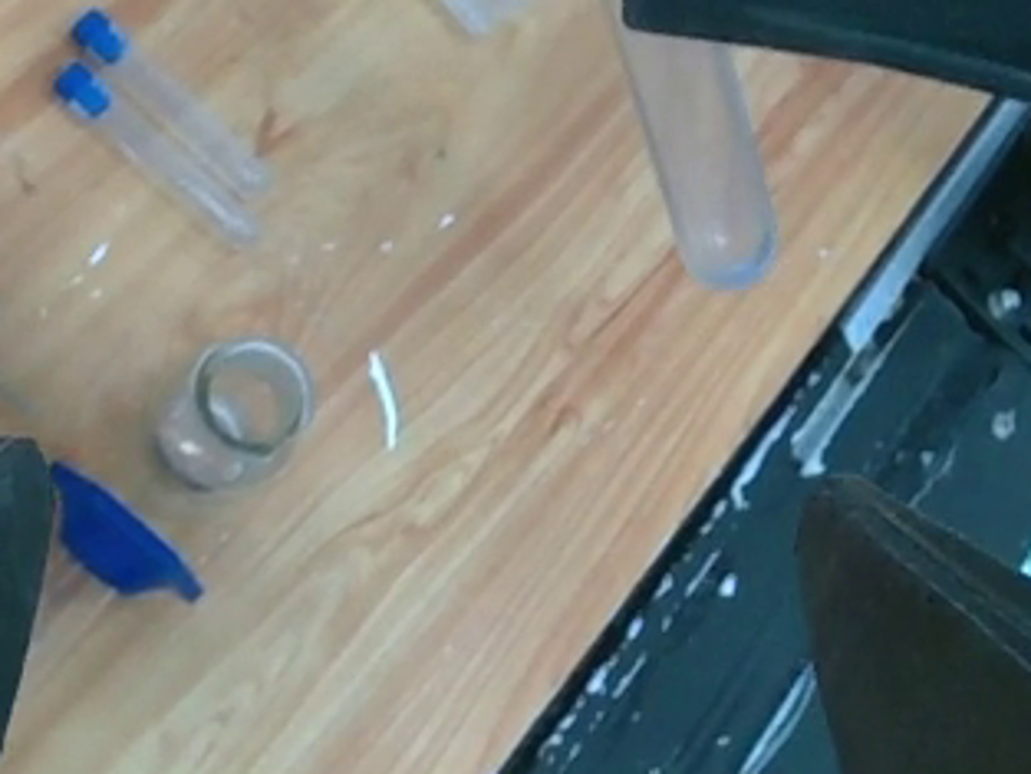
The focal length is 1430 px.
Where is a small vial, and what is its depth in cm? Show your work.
Position in the image: (245, 403)
Opposite edges: (181, 480), (291, 349)
Apparent span = sqrt((291 - 181)^2 + (480 - 349)^2) = 171 px
Actual span: about 4.9 cm
Depth = focal length * actual span / apparent span = 1430 * 4.9 / 171 = 41.0 cm
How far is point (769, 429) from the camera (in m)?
0.545
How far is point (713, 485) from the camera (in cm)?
52.9
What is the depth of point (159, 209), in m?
0.476
